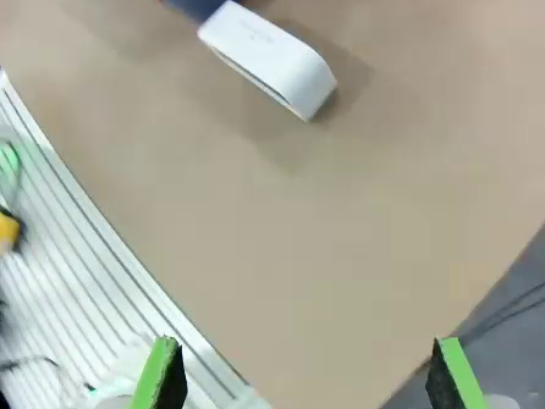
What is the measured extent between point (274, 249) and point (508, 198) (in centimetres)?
21.7

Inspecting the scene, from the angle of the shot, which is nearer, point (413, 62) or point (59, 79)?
point (413, 62)

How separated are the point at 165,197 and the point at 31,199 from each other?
504mm

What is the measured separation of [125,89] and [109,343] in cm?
39.5

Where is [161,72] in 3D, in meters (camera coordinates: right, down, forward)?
(-0.136, -0.162, 0.517)

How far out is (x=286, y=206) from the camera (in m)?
0.417

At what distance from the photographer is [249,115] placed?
45.2cm

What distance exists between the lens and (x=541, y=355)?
40.58 inches

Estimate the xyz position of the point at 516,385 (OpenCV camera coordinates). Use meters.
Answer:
(0.686, 0.506, 1.047)

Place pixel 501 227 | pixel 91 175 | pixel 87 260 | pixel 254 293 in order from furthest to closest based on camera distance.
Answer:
pixel 87 260
pixel 91 175
pixel 254 293
pixel 501 227

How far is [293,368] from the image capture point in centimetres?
38.4

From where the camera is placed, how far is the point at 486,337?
1.107 metres

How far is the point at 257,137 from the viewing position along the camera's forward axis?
0.444m

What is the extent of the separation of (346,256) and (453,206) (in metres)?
0.104

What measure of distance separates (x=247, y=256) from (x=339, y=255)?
0.297 feet

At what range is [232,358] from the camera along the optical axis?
1.340 ft

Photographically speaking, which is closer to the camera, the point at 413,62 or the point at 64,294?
the point at 413,62

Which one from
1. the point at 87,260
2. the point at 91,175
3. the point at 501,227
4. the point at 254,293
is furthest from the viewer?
the point at 87,260

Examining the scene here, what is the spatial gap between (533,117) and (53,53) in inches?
26.73

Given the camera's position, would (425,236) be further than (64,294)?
No

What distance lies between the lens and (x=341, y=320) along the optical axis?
37.7 centimetres

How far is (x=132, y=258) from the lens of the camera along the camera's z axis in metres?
0.666

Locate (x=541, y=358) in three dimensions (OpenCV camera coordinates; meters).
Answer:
(0.754, 0.426, 1.030)
